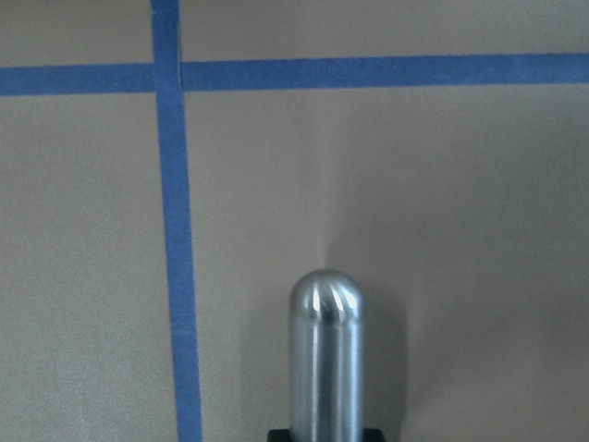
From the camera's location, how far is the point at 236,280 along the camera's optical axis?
161 millimetres

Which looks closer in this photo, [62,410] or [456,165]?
[456,165]

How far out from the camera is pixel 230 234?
158mm

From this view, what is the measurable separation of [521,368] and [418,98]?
107 mm

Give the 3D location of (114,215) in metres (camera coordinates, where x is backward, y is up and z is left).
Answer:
(-0.159, 0.002, 0.067)

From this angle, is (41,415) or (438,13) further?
(41,415)

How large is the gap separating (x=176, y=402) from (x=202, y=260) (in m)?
0.059

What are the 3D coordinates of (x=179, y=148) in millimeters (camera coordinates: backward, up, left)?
(-154, 26, 41)

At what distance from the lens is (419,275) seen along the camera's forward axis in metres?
0.157

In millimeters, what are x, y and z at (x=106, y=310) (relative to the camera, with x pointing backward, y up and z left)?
(-165, -34, 72)

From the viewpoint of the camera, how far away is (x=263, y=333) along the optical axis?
0.536ft

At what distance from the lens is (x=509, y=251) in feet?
0.506

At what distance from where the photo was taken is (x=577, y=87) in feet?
0.474

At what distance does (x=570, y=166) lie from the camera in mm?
149

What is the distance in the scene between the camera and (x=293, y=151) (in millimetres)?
152

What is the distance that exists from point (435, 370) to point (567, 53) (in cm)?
12.1

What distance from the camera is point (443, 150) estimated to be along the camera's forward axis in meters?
0.150

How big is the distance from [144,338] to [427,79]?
141 mm

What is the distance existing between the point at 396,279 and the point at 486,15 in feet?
0.311

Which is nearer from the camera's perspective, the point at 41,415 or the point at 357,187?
the point at 357,187

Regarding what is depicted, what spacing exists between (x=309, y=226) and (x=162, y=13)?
0.089 metres
